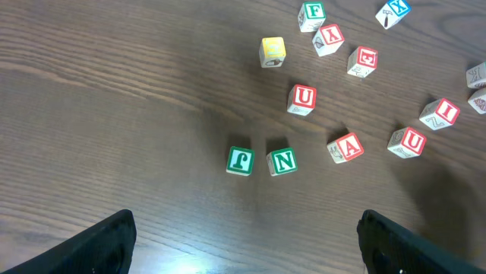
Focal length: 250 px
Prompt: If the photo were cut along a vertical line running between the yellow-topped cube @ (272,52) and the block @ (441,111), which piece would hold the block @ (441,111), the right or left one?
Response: right

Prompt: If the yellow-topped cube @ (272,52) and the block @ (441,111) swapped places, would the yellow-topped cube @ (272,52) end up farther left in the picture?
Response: no

